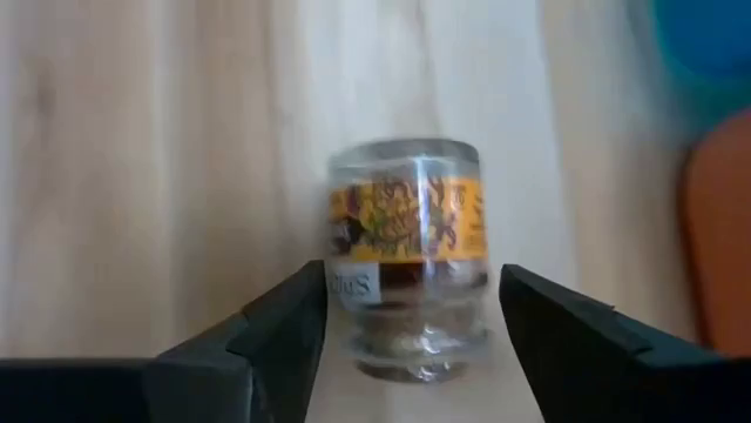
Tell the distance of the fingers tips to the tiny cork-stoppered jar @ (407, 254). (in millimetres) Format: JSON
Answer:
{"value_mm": 23}
